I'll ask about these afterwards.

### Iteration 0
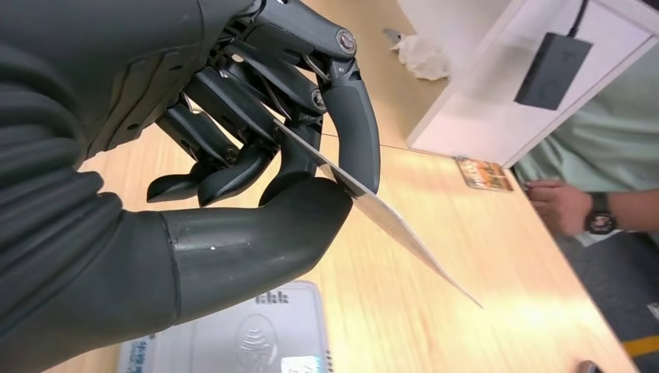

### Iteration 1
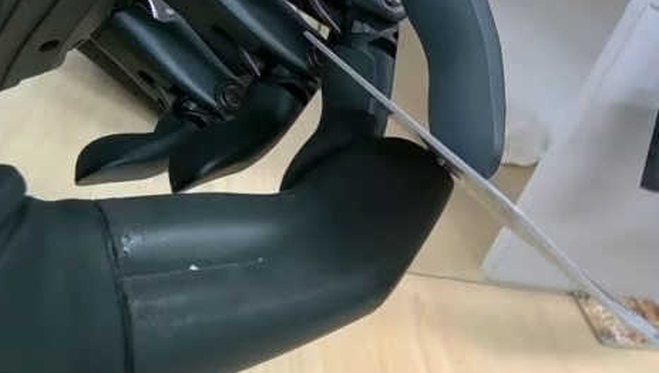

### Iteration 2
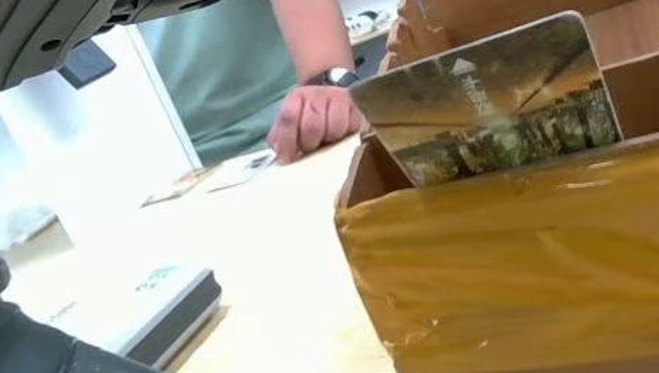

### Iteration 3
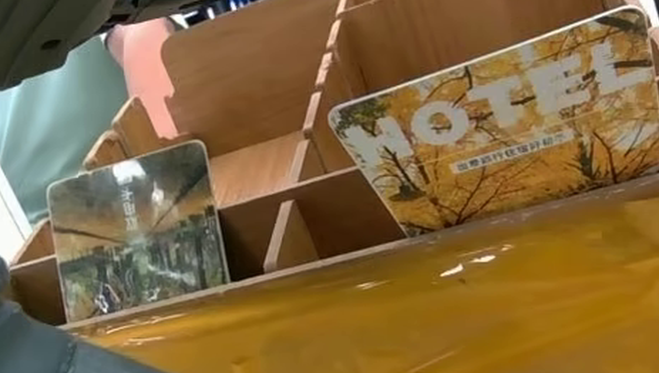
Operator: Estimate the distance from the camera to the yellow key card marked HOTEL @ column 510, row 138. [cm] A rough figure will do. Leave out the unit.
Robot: 11
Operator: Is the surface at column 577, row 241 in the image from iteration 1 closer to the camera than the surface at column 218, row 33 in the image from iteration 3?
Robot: No.
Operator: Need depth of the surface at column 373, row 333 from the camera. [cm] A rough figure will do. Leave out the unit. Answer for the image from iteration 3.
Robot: 13
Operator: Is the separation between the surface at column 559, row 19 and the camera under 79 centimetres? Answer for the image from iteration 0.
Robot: Yes.
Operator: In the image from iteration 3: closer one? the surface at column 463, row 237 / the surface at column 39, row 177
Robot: surface at column 463, row 237
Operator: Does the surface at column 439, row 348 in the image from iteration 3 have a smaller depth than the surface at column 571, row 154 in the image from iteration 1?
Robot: Yes.
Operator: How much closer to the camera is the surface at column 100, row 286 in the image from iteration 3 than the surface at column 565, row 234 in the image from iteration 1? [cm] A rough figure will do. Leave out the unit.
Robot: 28
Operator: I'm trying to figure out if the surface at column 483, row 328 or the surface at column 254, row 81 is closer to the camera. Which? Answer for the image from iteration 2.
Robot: surface at column 483, row 328
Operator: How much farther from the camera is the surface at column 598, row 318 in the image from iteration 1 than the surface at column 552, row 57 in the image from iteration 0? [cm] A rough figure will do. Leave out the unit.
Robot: 16
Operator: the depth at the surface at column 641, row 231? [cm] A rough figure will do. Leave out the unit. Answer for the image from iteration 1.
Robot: 47
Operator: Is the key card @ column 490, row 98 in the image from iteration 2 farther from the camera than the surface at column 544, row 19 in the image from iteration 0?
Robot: No.
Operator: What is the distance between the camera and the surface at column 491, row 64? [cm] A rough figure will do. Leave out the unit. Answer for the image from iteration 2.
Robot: 13
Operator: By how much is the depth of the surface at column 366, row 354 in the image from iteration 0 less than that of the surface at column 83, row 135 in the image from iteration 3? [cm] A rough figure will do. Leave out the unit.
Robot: 68
